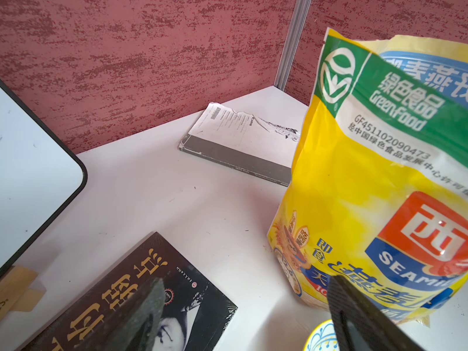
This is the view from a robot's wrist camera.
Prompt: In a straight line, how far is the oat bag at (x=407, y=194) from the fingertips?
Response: The gap is 4.2 in.

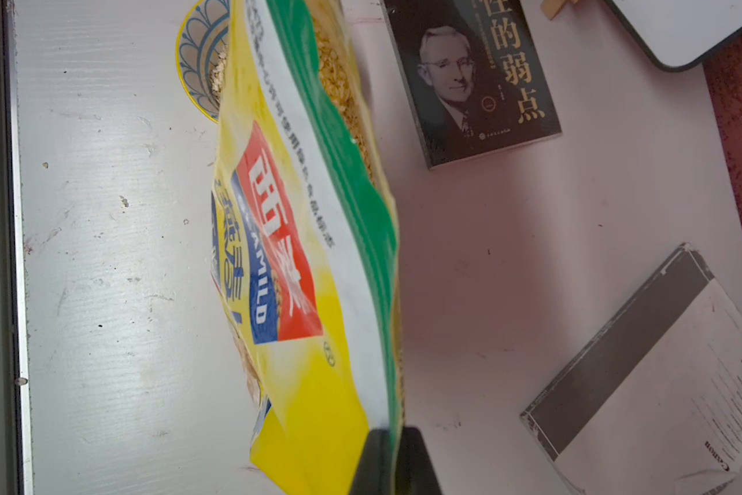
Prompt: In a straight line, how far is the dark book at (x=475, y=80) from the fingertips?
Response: The gap is 14.0 in.

